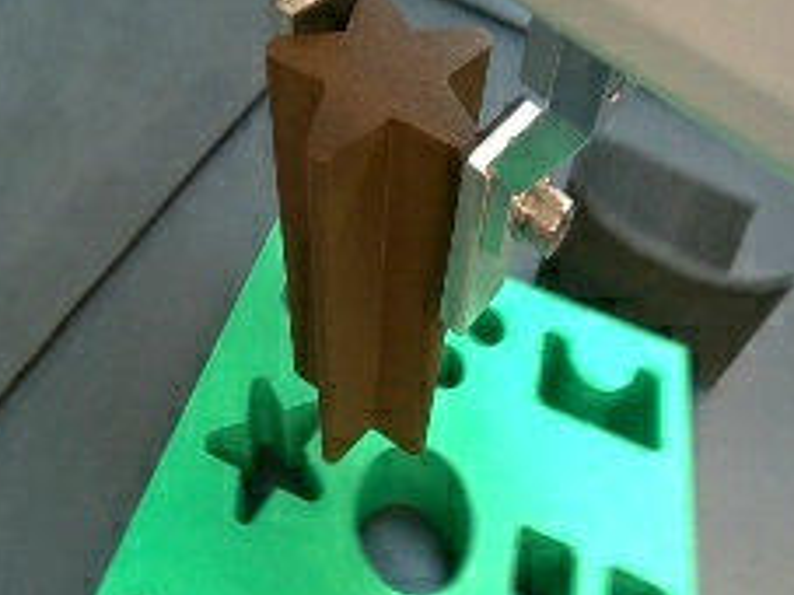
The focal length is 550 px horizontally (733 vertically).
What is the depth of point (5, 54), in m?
0.312
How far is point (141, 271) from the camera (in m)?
0.361
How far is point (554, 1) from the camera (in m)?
0.072
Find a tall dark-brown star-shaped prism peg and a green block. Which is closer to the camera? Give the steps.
Tall dark-brown star-shaped prism peg: at (376, 120), depth ≈ 11.4 cm
Green block: at (554, 481), depth ≈ 25.2 cm
Compare the depths: 11.4 < 25.2
Closer: tall dark-brown star-shaped prism peg
